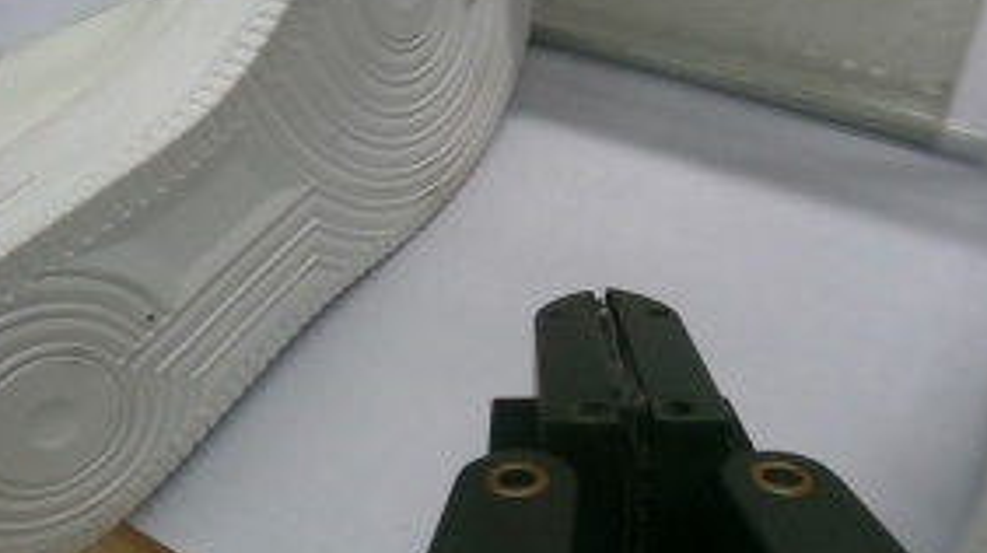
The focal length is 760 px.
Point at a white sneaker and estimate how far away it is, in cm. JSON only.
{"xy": [173, 169], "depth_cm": 18.1}
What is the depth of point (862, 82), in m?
0.293
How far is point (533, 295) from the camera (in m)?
0.248
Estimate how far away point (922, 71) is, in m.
0.295
